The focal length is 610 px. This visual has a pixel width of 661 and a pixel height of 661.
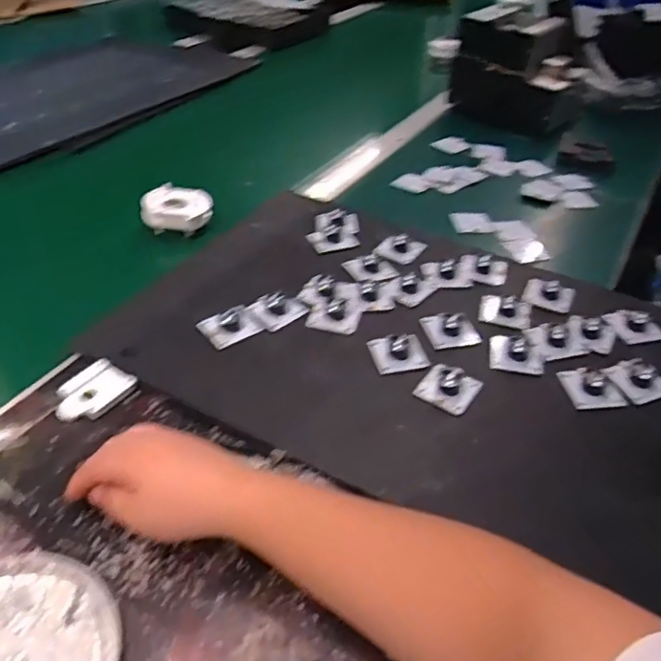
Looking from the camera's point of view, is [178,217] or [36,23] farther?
[36,23]

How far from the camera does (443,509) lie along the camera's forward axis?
1.436 ft

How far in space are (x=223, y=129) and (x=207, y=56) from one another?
0.32 meters

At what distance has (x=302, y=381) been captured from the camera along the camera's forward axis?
1.703ft

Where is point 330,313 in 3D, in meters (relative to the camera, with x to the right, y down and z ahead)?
(0.000, -0.016, 0.583)

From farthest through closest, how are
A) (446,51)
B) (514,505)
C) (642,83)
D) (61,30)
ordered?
(61,30)
(446,51)
(642,83)
(514,505)

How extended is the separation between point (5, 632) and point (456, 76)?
997 millimetres

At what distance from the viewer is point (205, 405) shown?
0.50 m

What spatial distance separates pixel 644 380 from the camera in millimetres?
530

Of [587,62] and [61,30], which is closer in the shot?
[587,62]

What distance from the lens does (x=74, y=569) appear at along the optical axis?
381 mm

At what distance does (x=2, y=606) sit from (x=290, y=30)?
1.23m

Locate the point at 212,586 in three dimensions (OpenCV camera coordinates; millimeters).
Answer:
(-75, 162, 386)

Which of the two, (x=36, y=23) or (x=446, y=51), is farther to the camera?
(x=36, y=23)

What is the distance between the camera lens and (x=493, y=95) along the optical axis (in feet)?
3.36

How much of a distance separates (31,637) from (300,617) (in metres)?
0.16

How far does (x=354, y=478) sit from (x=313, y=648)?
0.12 metres

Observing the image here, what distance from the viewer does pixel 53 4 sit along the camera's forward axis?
148.4cm

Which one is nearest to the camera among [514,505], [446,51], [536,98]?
[514,505]

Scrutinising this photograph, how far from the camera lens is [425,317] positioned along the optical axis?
58.1 cm

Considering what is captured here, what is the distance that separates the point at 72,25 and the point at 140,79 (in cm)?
46.5

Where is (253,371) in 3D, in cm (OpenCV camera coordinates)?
(-6.7, 3.5, 52.8)

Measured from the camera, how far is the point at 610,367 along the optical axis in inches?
21.21
